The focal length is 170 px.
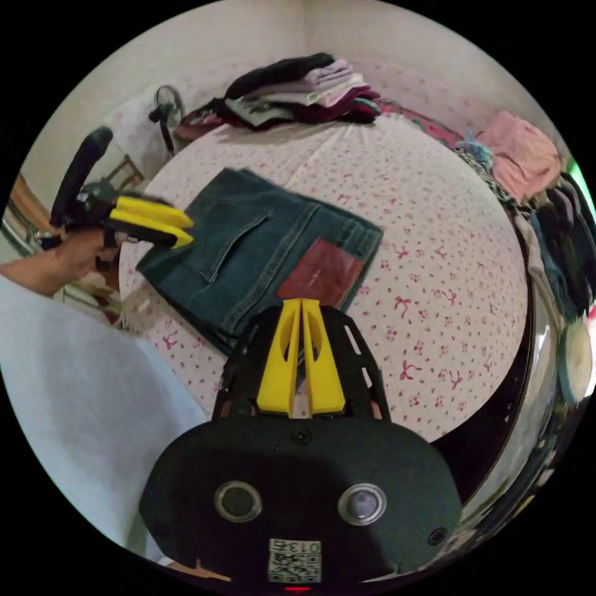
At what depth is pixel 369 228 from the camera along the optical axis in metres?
0.229

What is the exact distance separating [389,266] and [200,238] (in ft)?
0.998

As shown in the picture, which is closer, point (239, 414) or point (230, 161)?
point (239, 414)

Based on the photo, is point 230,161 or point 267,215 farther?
point 230,161

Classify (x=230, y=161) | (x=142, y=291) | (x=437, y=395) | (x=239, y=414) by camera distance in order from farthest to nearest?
(x=230, y=161)
(x=142, y=291)
(x=437, y=395)
(x=239, y=414)

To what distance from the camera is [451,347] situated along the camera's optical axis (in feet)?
0.639

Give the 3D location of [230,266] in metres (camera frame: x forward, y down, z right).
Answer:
(0.231, -0.052, -0.096)

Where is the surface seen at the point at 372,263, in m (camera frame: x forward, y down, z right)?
(0.243, -0.058, 0.109)

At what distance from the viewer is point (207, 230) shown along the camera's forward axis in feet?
0.831

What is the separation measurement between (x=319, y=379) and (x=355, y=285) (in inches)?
7.14

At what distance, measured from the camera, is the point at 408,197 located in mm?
289

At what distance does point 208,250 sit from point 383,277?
267 millimetres

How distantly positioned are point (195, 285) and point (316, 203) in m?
0.225

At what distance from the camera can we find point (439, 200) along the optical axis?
0.951 ft

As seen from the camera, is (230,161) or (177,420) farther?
(230,161)

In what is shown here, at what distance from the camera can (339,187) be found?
0.984 ft

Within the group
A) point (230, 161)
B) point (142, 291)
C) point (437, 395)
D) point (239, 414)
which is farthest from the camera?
point (230, 161)

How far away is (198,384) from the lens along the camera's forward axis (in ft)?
0.666

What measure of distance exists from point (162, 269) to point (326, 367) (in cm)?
31.0

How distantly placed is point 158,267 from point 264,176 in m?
0.288

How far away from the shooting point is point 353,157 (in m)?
0.340

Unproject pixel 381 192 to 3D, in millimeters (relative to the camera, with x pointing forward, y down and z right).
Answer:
(293, -226, 170)

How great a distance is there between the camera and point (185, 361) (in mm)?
214
